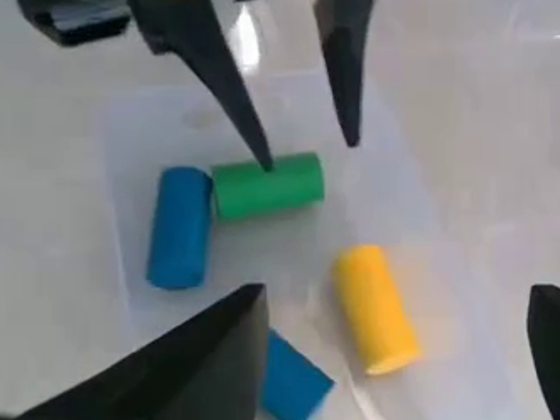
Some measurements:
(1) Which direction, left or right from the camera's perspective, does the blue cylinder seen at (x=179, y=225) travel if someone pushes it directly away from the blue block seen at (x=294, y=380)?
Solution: left
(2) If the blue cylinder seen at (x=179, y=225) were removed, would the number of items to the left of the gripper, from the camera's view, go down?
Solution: yes
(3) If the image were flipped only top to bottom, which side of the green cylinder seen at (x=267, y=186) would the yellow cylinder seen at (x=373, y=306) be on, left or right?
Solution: right
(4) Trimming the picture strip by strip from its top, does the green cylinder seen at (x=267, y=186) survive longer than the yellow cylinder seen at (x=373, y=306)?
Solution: no
